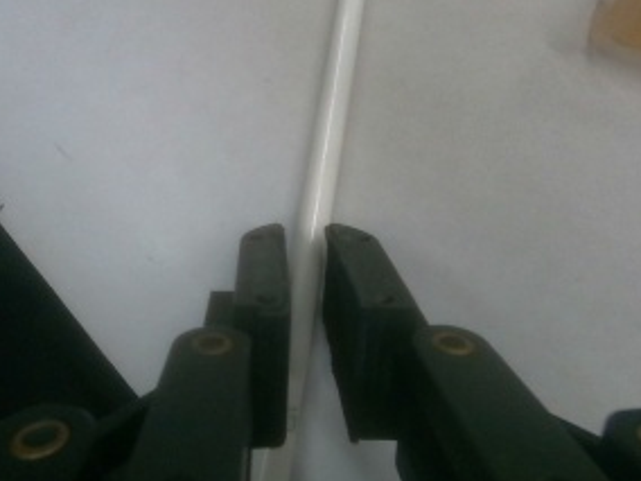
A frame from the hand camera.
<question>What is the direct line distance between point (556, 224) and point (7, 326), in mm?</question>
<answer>~167 mm</answer>
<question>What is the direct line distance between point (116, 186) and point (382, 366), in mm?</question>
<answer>~75 mm</answer>
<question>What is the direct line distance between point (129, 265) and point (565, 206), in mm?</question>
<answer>~102 mm</answer>
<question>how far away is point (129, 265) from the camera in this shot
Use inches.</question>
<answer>~4.3 in</answer>
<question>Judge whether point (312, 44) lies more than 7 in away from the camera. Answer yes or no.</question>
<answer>No</answer>
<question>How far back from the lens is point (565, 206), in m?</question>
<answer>~0.121 m</answer>
